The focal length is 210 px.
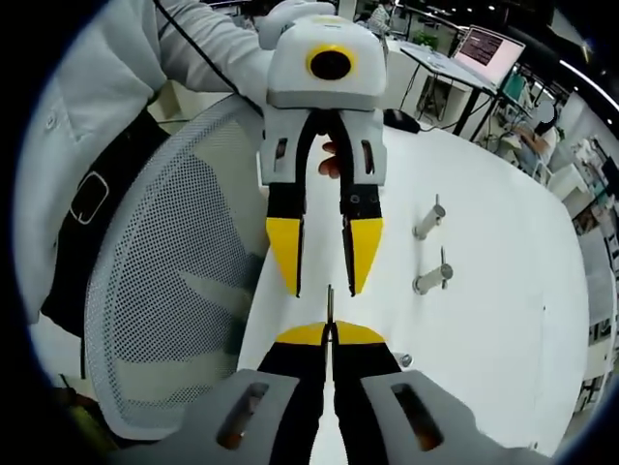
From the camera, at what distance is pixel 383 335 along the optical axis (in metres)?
0.215

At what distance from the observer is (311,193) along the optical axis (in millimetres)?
307

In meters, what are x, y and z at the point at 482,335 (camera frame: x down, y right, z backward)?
(0.153, 0.241, -0.208)

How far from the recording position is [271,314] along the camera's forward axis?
0.221 meters

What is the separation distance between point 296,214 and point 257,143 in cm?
20.6

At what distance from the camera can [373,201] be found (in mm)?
120

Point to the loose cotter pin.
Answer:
(329, 308)

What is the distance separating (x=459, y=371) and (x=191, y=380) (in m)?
0.339

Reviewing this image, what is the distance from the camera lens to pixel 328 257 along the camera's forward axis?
0.850ft

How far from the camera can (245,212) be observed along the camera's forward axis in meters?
0.266

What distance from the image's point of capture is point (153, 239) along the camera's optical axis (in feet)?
0.502

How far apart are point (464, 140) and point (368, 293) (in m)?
0.537

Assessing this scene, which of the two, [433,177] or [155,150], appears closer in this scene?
[155,150]

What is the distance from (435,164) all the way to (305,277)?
0.352 metres

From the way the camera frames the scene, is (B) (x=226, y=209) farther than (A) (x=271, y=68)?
Yes

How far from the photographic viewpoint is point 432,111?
6.035 feet

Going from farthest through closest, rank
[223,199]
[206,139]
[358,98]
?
[223,199], [206,139], [358,98]

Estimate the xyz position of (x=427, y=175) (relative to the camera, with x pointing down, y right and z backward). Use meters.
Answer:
(-0.111, 0.202, -0.347)
